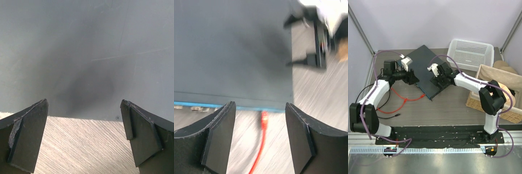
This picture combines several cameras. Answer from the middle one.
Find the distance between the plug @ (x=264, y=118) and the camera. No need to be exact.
Estimated at 30 cm.
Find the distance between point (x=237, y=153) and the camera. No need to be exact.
Estimated at 28 cm.
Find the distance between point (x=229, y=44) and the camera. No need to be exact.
Estimated at 28 cm.
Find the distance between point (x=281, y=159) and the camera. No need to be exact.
Estimated at 30 cm.
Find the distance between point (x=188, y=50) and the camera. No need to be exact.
Estimated at 26 cm.
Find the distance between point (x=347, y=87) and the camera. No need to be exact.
Estimated at 41 cm.
